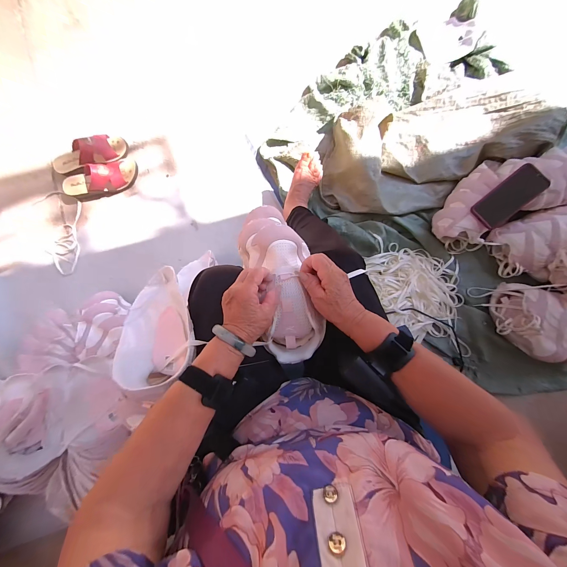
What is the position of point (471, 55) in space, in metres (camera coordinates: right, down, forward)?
(0.597, -0.723, 0.796)

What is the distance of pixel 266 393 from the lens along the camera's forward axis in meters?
0.42

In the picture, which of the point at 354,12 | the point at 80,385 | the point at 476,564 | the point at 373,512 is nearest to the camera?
the point at 476,564

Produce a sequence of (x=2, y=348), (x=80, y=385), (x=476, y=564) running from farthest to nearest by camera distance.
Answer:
(x=2, y=348)
(x=80, y=385)
(x=476, y=564)

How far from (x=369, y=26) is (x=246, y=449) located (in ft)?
4.00

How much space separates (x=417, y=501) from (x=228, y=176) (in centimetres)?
85.4

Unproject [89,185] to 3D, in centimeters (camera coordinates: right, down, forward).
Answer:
(-59.0, -29.8, 76.4)

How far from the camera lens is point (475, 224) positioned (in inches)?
26.66

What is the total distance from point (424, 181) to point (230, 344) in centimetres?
78.5

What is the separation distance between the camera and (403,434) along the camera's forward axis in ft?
1.10

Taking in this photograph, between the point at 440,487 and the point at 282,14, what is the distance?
49.17 inches

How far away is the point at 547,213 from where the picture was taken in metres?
0.70

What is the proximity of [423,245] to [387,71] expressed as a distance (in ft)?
1.90

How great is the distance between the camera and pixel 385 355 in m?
0.32

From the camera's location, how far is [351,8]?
2.755 ft

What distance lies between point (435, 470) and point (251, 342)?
223 mm

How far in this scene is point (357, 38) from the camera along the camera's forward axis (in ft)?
2.71

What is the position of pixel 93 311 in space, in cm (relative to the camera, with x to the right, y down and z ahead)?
(-51.8, 7.6, 68.5)

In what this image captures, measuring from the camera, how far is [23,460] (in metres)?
0.52

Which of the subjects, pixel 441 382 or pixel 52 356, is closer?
pixel 441 382

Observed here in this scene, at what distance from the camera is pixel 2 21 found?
85.5 cm

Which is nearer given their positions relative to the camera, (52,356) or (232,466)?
(232,466)
